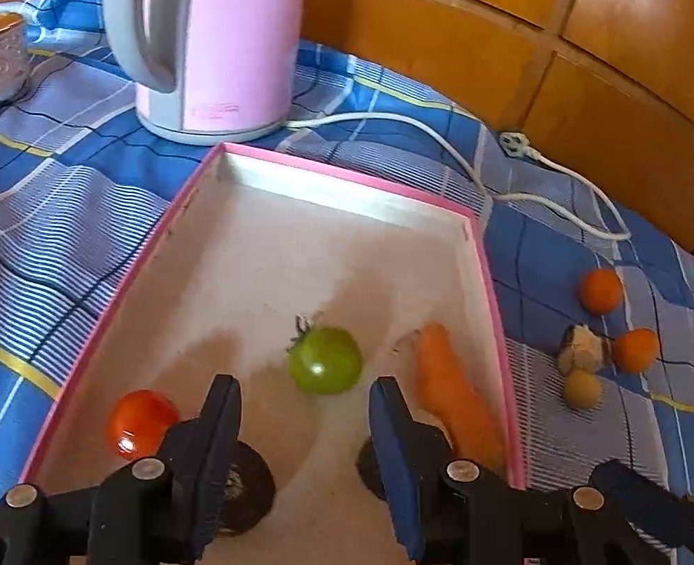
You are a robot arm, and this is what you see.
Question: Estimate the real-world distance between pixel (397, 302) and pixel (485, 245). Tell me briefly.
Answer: Best guess: 12.2 cm.

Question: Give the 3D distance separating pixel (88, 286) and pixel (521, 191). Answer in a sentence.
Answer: I'd say 40.0 cm.

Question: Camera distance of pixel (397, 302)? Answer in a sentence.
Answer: It's roughly 25.5 cm from the lens.

